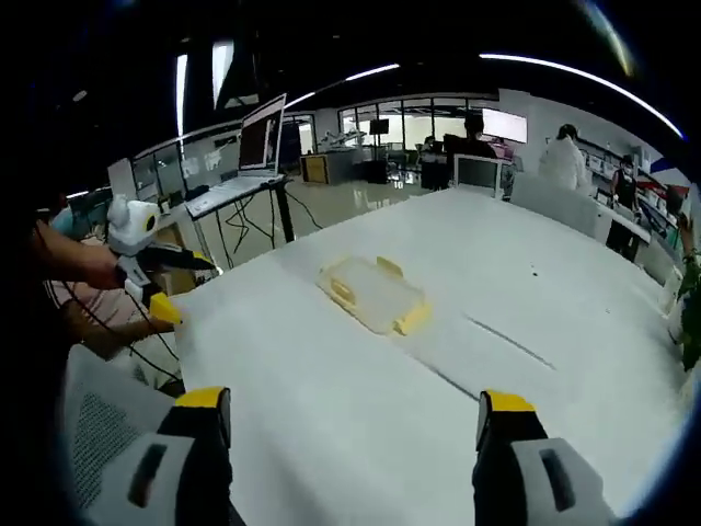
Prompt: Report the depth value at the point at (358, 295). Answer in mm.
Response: 361

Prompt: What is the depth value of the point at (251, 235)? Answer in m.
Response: 2.732

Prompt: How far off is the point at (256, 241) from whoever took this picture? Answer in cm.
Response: 254.6

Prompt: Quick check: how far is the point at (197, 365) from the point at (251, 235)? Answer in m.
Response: 2.792

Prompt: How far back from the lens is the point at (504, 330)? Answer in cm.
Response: 27.2

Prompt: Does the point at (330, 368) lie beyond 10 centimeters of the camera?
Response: Yes.

